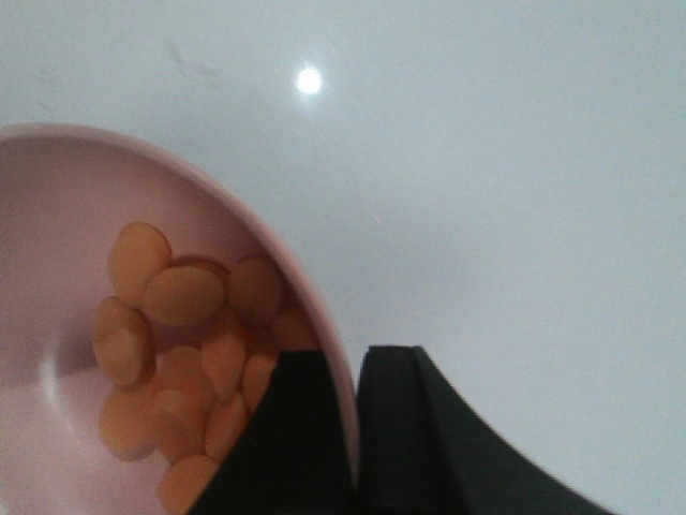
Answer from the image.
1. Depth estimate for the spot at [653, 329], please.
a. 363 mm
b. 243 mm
b
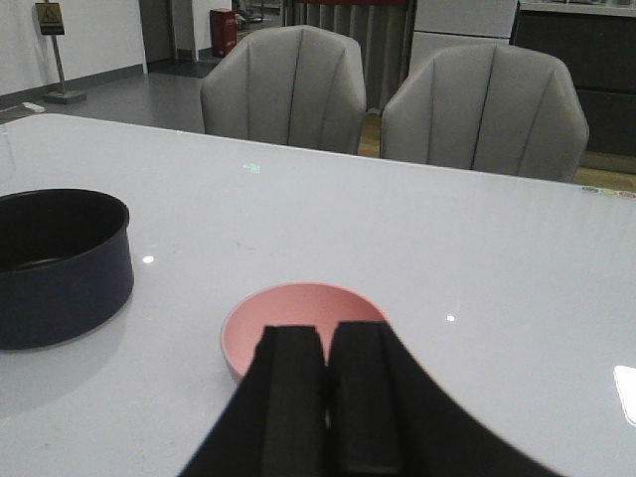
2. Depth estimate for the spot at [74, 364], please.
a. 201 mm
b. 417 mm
b
